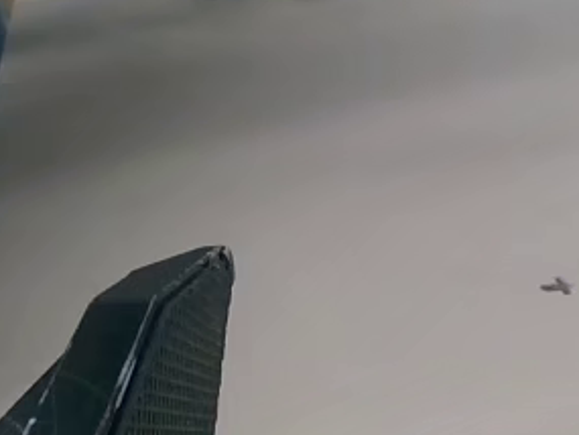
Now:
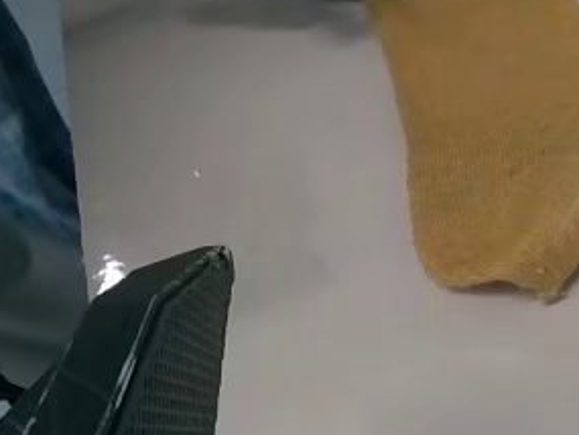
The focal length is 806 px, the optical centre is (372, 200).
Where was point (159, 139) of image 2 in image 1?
[40, 305]
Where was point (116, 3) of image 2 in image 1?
[39, 155]
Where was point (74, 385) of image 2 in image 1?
on the gripper
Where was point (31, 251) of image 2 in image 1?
out of view
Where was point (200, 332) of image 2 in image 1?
on the gripper
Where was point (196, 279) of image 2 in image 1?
on the gripper
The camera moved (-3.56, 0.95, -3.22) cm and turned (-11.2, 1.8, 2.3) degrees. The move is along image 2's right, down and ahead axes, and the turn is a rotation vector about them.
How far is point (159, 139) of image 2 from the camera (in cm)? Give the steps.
Same point in image 1: (40, 305)
Lens distortion: small
Without the rotation = (40, 305) rotated by (11.2, -1.8, -2.3) degrees = (14, 161)
Shift in x = 14 - 159 = -145 px
Pixels from centre = 14 - 372 = -358 px
Depth = (focal length * move right - pixels from centre * move ahead) / shift = (806 * (-3.56) - (-358) * (-3.22)) / (-145) = (-2869.36 - 1152.76) / (-145) = -4022.12 / (-145) = 27.7 cm
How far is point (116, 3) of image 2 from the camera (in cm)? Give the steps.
Same point in image 1: (39, 155)
Lens distortion: small
Without the rotation = (39, 155) rotated by (11.2, -1.8, -2.3) degrees = (-6, 6)
Shift in x = -6 - 116 = -122 px
Pixels from centre = -6 - 372 = -378 px
Depth = (focal length * move right - pixels from centre * move ahead) / shift = (806 * (-3.56) - (-378) * (-3.22)) / (-122) = (-2869.36 - 1217.16) / (-122) = -4086.52 / (-122) = 33.5 cm
